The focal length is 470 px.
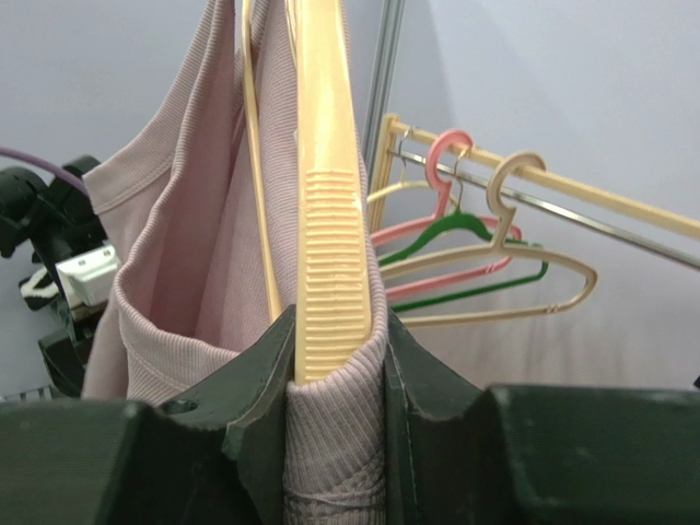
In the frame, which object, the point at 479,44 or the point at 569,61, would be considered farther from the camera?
the point at 479,44

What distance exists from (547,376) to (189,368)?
85.0cm

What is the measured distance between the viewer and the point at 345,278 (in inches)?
4.57

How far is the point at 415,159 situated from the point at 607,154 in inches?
12.40

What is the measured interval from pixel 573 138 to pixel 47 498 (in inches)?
33.36

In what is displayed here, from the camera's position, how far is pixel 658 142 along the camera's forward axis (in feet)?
2.18

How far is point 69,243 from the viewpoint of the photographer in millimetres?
442

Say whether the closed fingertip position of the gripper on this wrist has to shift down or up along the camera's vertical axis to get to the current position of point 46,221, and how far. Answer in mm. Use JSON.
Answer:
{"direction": "up", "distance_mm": 56}

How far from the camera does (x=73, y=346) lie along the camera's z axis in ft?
1.31

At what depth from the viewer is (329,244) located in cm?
12.0

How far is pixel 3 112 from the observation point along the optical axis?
27.18 inches

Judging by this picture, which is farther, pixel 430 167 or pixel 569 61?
pixel 569 61

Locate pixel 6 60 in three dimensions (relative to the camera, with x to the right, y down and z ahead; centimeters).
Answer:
(-50.3, -29.5, 66.6)

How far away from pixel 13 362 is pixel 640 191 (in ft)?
3.58

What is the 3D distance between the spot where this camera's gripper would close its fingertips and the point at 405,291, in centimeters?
51.4

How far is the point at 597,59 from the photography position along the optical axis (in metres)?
0.71

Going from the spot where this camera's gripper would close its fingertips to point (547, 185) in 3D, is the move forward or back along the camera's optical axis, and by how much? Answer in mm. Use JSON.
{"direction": "forward", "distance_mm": 347}

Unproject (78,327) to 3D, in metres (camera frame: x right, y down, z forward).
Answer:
(-0.242, 0.058, 0.412)

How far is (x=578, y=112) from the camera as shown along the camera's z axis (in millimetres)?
747

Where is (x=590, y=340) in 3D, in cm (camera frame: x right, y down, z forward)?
(40.4, 13.2, 80.2)

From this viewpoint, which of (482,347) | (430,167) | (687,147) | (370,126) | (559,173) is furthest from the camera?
(370,126)

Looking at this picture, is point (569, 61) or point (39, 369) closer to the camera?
point (569, 61)

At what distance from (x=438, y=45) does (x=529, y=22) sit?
0.20m

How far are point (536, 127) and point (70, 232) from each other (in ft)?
2.36

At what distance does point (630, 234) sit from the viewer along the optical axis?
463 mm

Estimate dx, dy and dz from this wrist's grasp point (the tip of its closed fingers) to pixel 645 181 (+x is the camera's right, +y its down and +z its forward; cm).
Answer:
(43.2, -13.4, 53.6)

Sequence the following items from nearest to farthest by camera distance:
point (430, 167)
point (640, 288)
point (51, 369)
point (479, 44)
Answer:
1. point (51, 369)
2. point (430, 167)
3. point (640, 288)
4. point (479, 44)
